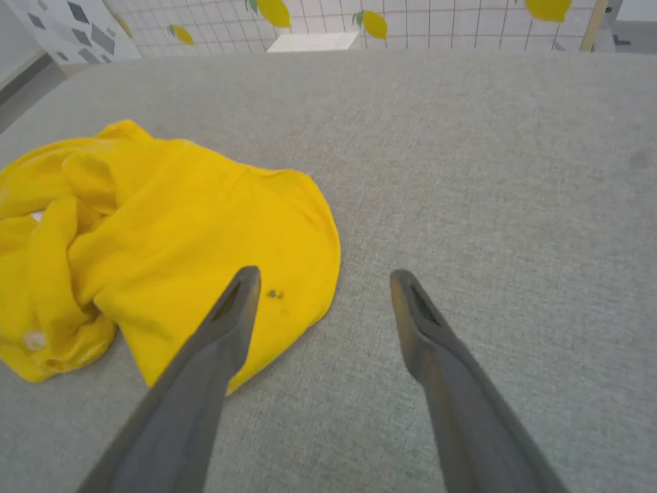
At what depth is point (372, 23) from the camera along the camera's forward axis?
76.5 cm

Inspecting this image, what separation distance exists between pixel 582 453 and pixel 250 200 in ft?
0.60

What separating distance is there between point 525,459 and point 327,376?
0.11m

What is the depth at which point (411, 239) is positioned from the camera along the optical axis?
0.612 ft

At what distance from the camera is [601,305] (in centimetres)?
15.0

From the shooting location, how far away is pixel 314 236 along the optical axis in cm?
18.5

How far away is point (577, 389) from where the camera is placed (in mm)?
135

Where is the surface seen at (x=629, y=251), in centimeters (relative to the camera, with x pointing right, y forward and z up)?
(14.2, 16.1, -0.2)

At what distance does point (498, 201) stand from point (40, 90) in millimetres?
1988

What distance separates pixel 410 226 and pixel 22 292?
21.8 cm

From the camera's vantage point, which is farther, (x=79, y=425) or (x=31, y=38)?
(x=31, y=38)

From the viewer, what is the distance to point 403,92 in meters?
0.27

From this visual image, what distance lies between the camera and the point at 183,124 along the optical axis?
30.0 cm

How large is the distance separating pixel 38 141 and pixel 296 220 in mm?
373

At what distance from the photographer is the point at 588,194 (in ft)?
0.60

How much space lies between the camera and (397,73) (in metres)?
0.29

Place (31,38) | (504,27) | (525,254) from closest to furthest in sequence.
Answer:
(525,254), (504,27), (31,38)

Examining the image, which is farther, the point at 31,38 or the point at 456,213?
the point at 31,38

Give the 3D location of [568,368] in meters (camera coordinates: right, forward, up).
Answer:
(0.098, 0.140, -0.050)

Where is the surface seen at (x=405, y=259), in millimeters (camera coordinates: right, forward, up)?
(41, 180, -7)

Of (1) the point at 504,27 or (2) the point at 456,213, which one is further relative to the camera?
(1) the point at 504,27

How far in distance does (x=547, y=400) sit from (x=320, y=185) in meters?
0.16

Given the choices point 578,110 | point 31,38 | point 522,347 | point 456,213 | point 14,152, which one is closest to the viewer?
point 522,347
